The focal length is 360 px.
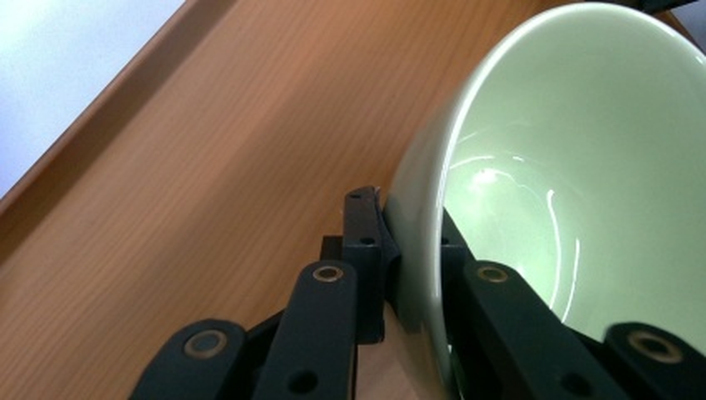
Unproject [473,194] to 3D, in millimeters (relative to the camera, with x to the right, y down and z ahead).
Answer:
(43, -2, 129)

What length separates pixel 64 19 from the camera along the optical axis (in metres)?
0.12

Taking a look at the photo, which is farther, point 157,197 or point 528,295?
point 157,197

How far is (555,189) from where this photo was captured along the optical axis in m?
0.13

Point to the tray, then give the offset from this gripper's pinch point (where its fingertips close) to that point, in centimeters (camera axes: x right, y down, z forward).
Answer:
(207, 167), offset (-6.4, -2.0, 2.0)

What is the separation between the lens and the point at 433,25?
168 mm

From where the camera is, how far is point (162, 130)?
12.9 cm

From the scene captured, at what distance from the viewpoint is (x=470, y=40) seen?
0.571 feet

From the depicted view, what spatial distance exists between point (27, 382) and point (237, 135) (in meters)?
0.10

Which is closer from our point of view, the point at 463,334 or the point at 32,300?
the point at 463,334

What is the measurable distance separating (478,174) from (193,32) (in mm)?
116

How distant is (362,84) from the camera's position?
0.508ft

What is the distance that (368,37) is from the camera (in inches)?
6.19

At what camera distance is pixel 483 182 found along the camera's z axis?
130 millimetres

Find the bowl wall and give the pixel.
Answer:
[568,167]

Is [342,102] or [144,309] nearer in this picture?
[144,309]

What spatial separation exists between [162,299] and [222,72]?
86mm

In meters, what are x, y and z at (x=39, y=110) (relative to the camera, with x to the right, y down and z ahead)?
(-0.105, -0.030, 0.119)
